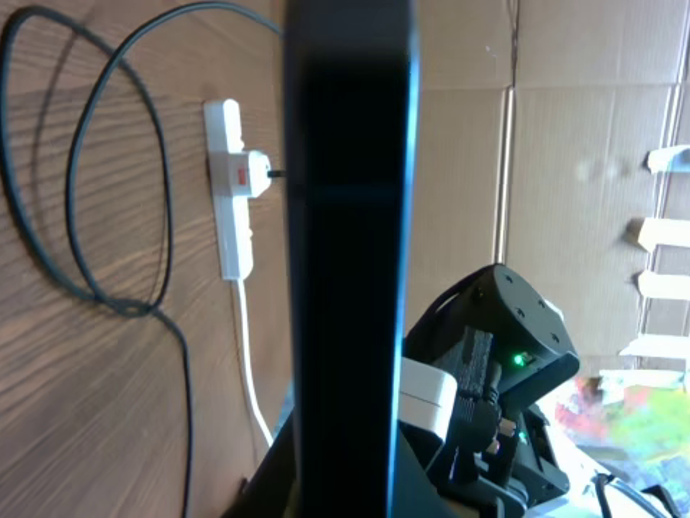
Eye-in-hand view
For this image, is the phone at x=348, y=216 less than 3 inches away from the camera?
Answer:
yep
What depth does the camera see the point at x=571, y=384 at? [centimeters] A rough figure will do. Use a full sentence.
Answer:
The point at x=571, y=384 sits 106 centimeters from the camera.
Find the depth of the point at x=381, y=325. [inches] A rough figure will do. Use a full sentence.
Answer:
The depth of the point at x=381, y=325 is 2 inches.
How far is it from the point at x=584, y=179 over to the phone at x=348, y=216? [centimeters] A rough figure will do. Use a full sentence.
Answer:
Between the point at x=584, y=179 and the phone at x=348, y=216, the distance is 102 centimeters.
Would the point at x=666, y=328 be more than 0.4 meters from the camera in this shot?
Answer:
yep
